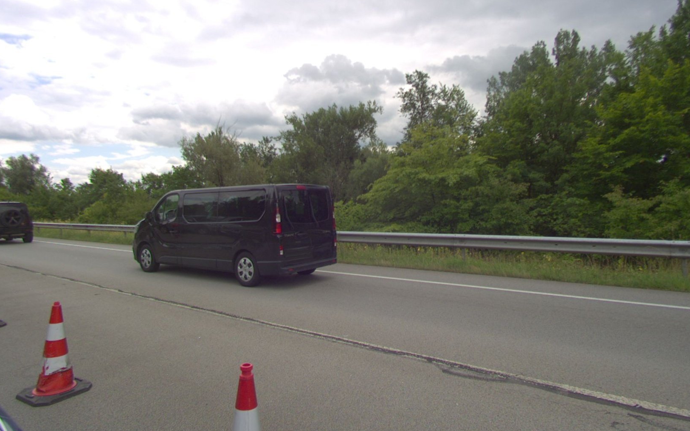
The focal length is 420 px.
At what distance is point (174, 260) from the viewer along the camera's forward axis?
931cm

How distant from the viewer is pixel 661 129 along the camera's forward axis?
12.0m

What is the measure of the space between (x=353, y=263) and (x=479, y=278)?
2.80 metres

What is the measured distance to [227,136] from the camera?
46.5 metres

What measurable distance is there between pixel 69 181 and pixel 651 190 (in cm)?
7138

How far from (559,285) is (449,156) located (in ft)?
33.9

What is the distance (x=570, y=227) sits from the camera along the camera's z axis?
13.3 meters

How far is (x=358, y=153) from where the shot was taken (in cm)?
7571

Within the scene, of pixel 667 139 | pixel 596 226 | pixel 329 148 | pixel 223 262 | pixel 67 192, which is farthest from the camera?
pixel 329 148

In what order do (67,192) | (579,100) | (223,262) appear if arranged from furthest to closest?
(67,192) > (579,100) > (223,262)

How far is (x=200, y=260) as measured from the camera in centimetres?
855

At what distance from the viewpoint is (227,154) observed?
43135 millimetres

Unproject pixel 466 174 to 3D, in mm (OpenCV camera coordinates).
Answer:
(3970, -1308, 13923)

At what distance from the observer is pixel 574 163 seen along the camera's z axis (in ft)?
54.5

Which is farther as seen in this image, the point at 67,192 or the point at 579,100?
the point at 67,192

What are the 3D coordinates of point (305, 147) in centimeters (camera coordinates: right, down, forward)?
(-576, -954, 6128)

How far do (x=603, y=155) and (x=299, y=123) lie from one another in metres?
67.0

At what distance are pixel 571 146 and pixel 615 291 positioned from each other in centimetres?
915

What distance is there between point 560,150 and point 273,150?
198ft

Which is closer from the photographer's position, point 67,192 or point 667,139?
point 667,139

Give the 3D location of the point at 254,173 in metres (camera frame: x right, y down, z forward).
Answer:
(-9.55, -4.27, 43.98)

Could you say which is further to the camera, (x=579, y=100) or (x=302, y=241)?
(x=579, y=100)

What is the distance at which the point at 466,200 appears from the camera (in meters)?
16.4
